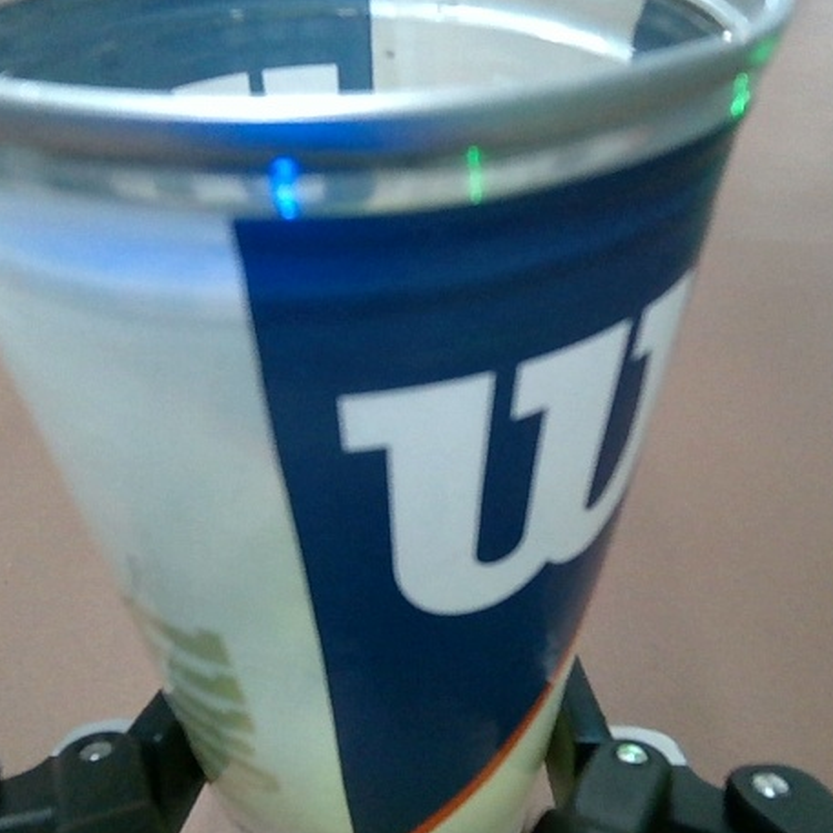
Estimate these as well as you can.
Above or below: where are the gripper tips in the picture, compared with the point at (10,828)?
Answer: above
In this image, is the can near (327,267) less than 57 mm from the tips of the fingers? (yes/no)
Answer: no
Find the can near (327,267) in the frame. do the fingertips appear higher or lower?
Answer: lower
